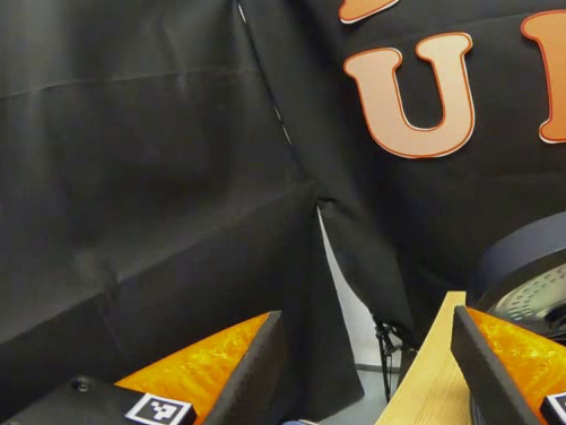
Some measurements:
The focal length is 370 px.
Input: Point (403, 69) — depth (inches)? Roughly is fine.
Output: About 29 inches
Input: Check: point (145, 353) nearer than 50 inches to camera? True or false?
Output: True
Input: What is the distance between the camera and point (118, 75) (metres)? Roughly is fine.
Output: About 0.61 metres
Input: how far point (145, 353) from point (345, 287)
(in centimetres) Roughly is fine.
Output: About 79 centimetres
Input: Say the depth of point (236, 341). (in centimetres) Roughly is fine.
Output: About 13 centimetres
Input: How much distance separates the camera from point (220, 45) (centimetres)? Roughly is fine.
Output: About 87 centimetres
